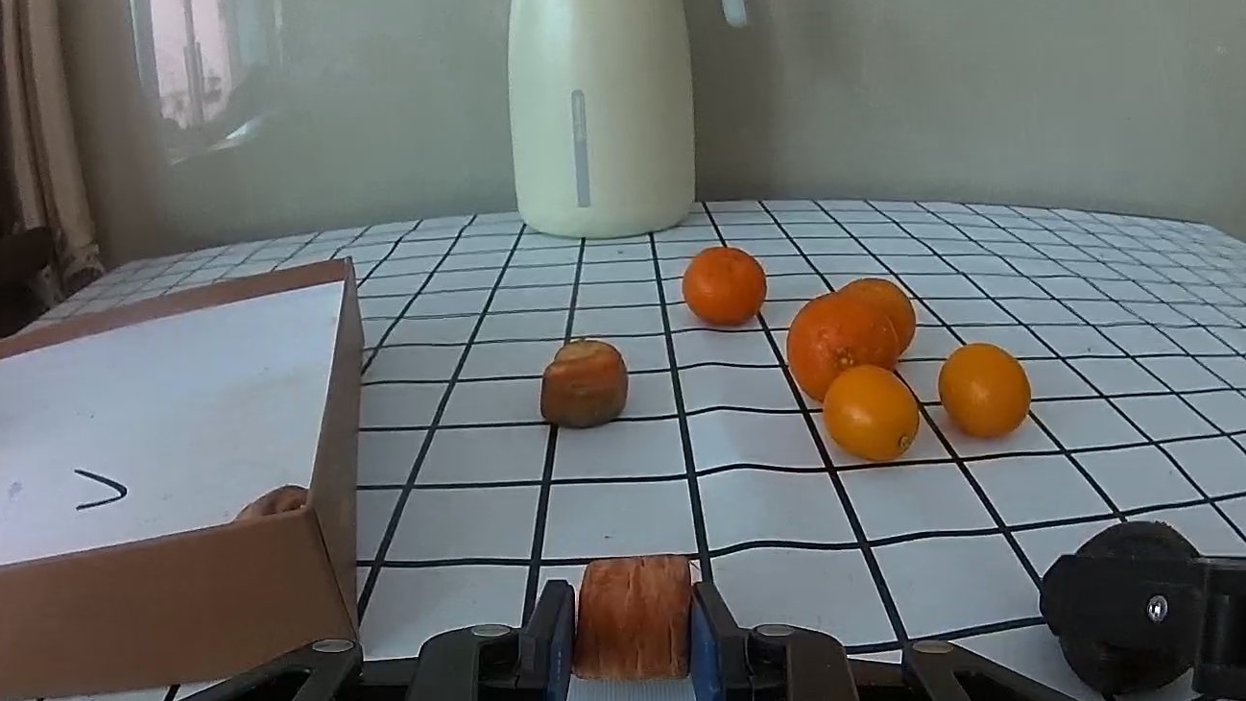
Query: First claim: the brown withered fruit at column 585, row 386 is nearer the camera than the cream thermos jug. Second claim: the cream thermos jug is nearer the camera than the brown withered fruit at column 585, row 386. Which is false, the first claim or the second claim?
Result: The second claim.
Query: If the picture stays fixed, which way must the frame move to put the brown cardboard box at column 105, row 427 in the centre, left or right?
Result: Left.
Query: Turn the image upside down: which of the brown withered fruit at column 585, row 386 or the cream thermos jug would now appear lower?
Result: The cream thermos jug.
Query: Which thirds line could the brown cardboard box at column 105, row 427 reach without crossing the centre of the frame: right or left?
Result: Left.
